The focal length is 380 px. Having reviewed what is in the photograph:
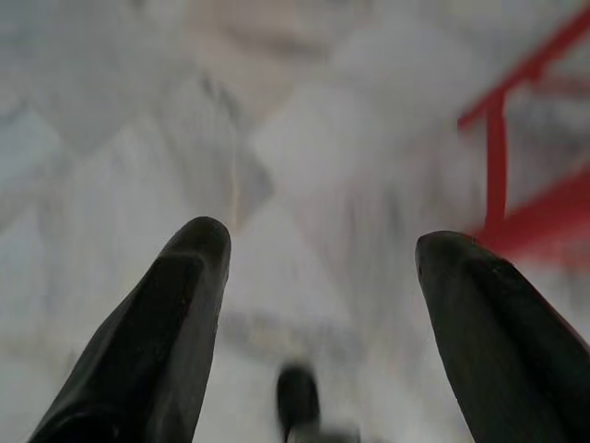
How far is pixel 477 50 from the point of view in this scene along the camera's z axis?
2.821ft

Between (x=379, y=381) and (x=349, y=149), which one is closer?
(x=379, y=381)

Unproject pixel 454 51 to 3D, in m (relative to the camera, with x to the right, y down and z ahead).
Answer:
(0.375, -0.400, 0.858)

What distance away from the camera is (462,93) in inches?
33.08

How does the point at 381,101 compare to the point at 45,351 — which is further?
the point at 381,101

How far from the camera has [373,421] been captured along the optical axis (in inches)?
24.43

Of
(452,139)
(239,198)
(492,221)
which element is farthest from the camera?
(452,139)

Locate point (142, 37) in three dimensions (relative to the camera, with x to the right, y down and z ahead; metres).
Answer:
(-0.349, -0.429, 0.857)

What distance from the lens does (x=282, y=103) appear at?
2.651ft

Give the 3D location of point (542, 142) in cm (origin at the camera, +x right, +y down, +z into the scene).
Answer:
(55.7, -18.1, 82.6)

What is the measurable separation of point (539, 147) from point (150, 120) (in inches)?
33.87

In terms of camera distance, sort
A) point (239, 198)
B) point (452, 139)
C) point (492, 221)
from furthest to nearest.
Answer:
point (452, 139) → point (239, 198) → point (492, 221)

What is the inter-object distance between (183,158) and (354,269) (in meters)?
0.409

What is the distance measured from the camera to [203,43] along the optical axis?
84.8cm

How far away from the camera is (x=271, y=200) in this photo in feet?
2.395

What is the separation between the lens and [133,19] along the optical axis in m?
0.868

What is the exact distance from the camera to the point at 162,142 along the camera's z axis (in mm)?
787

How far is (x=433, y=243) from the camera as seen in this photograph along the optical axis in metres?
0.097

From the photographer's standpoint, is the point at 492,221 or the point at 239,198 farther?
the point at 239,198

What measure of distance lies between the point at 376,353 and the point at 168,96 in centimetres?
67.7

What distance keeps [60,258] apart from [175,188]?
0.253m

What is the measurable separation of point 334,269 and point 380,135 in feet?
1.048

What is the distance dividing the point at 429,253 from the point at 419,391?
629 mm
